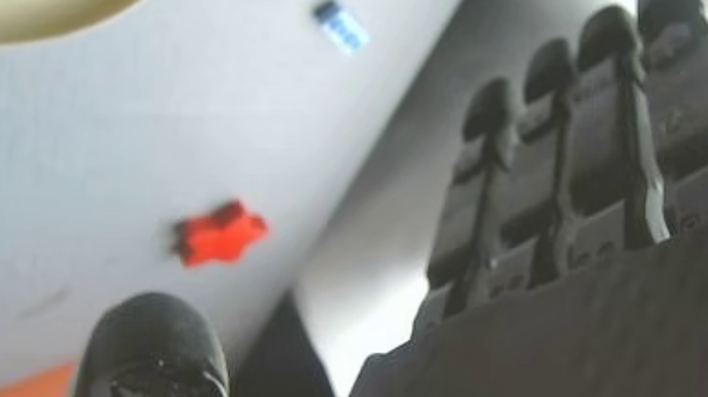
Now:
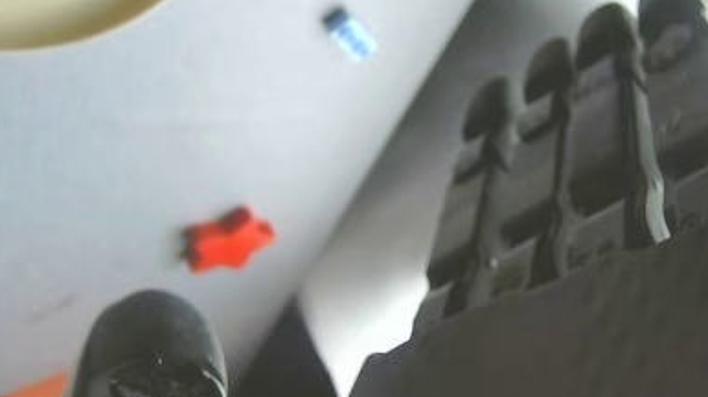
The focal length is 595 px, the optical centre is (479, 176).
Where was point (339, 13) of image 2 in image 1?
[330, 6]
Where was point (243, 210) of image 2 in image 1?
[236, 204]
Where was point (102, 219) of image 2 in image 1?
[92, 214]
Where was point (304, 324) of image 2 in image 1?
[299, 317]
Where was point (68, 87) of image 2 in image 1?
[56, 81]
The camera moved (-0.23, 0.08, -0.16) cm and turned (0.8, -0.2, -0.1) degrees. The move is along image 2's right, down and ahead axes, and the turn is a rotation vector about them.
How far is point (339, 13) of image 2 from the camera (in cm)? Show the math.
Same point in image 1: (330, 6)
Lens distortion: small
Without the rotation = (330, 6) rotated by (-0.8, 0.2, 0.1) degrees = (333, 15)
Disparity in x = 333 - 339 = -6 px, too small to triangulate
Depth by eye ≈ 29.0 cm
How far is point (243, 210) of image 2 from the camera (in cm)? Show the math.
Same point in image 1: (236, 204)
Lens distortion: small
Without the rotation = (236, 204) rotated by (-0.8, 0.2, 0.1) degrees = (238, 212)
Disparity in x = 238 - 243 = -5 px, too small to triangulate
Depth by eye ≈ 36.3 cm
